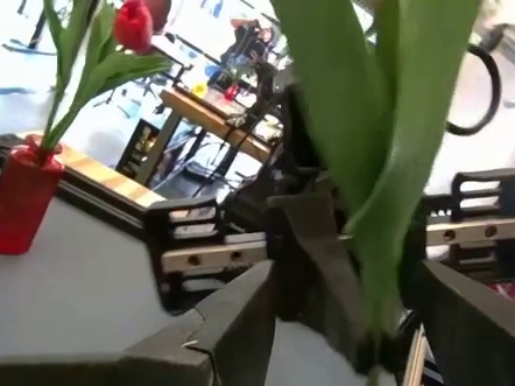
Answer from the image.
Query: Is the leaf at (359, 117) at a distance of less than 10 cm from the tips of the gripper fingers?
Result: yes
